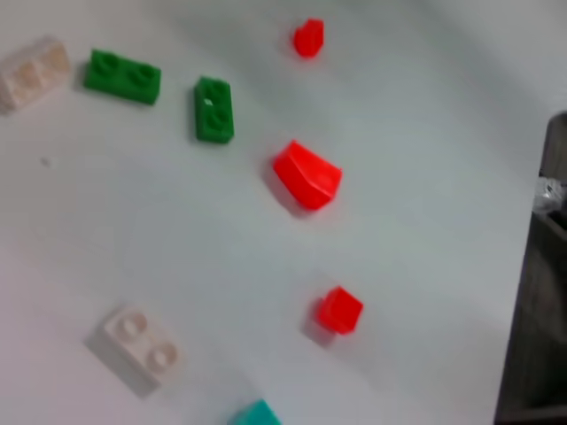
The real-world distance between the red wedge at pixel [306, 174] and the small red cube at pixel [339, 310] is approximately 67 millimetres.
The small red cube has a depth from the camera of 241 millimetres.
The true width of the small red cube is 18 millimetres.
